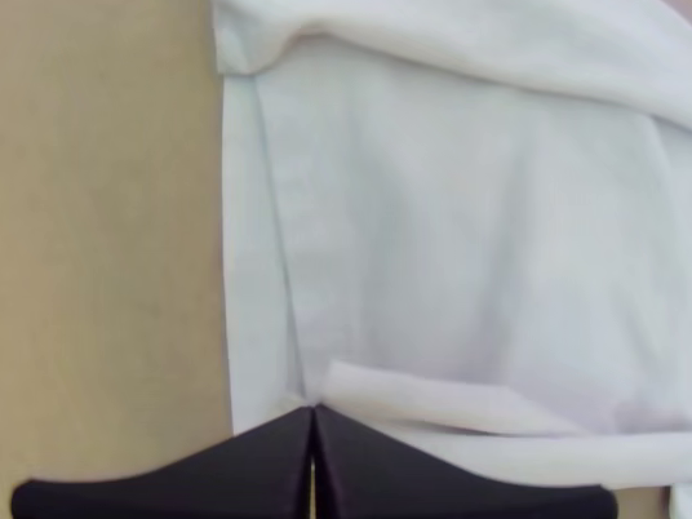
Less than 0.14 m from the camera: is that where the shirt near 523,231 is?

no

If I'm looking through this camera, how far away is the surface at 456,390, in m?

Depth: 0.203 m.

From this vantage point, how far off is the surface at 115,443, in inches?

Roughly 7.1 in.

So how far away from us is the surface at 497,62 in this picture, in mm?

About 195 mm.

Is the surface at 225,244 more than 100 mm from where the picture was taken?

yes

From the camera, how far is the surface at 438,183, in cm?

19.8 cm from the camera.

